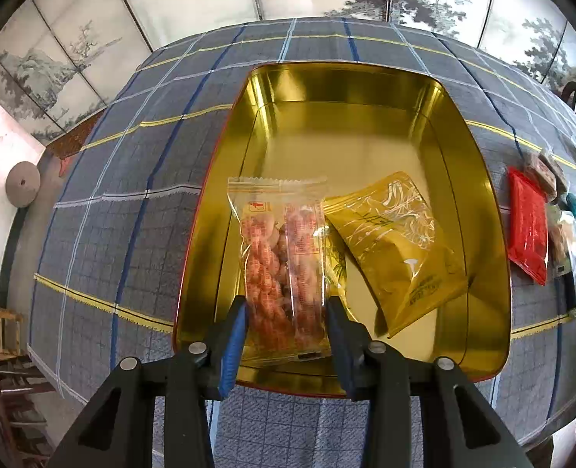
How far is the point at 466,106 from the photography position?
20.2cm

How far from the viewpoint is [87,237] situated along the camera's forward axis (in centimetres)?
19.1

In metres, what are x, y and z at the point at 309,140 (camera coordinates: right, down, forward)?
(0.019, -0.082, 0.197)

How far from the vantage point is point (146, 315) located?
150 mm

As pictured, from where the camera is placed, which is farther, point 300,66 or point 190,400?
point 300,66

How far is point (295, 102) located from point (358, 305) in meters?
0.195

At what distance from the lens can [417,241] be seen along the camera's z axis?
125 mm

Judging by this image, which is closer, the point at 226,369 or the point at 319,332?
the point at 226,369

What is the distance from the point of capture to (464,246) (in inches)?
5.55

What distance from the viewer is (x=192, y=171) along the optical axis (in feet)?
0.646

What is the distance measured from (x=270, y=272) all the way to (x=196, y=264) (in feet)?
0.133

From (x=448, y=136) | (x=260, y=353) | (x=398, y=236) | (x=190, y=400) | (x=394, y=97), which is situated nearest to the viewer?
(x=190, y=400)

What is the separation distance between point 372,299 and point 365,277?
0.015 meters

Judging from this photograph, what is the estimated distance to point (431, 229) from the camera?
130 millimetres

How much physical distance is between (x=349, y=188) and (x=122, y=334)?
217 millimetres

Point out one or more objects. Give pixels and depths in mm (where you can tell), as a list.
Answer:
- open gold tin (477, 196): 123 mm
- clear peanut packet (284, 265)
- yellow pouch (396, 246): 123 mm

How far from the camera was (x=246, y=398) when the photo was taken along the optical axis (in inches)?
4.88

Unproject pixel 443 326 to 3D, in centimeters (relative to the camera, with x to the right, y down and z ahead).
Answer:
(10.4, 6.1, 12.6)
